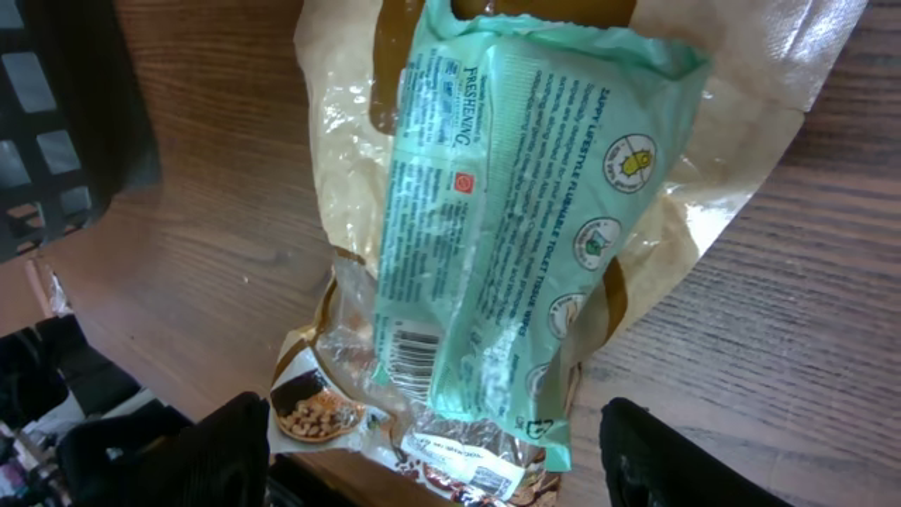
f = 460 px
**Is the teal wipes packet less than 1 inch from where the fingers end? Yes or no?**
no

**whats the distance gripper tips -> the tan pouch
Round it.**
approx. 4 inches

